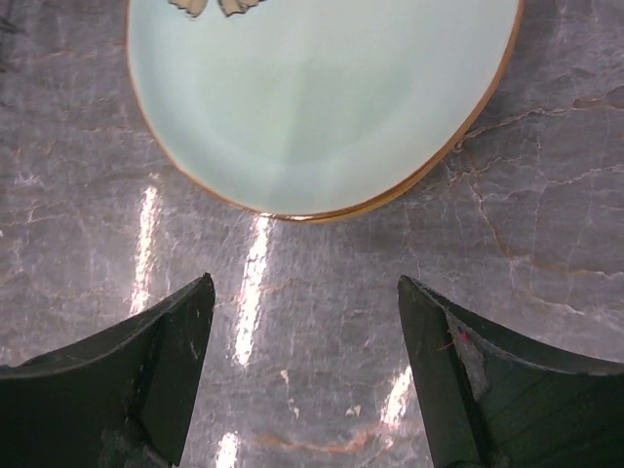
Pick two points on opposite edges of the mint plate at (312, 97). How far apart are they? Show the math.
Physical span ~ 17.8 cm
Edges: (140, 110), (481, 110)
Span in pixels = 481 - 140 = 341 px
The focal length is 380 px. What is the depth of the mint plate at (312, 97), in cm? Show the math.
Distance from the camera = focal length * physical span / span in pixels = 380 * 17.8 / 341 = 19.8 cm
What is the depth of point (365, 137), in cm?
18.2
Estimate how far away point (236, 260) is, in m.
0.25
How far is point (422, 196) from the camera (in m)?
0.21
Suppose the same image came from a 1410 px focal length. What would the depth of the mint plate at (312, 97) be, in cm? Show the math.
Distance from the camera = focal length * physical span / span in pixels = 1410 * 17.8 / 341 = 73.6 cm
